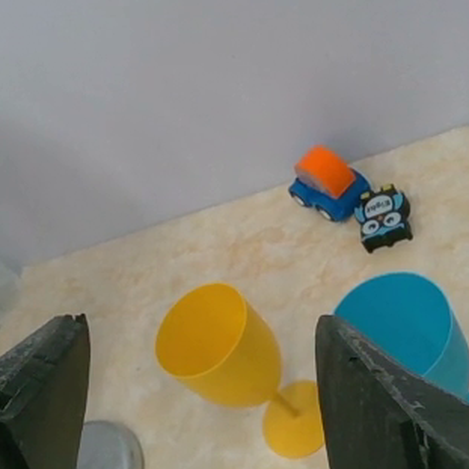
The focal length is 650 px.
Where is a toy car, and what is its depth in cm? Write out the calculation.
Location: (385, 204)
Endpoints: (359, 226), (409, 209)
Apparent size = sqrt((409 - 359)**2 + (226 - 209)**2) = 53 px
Actual size ~ 5.2 cm
Distance from the camera = focal length * actual size / apparent size = 650 * 5.2 / 53 = 63.8 cm
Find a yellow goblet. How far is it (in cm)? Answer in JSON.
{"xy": [202, 337], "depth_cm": 53.1}
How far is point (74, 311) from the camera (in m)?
0.891
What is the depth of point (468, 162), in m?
0.671
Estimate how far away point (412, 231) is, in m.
0.657
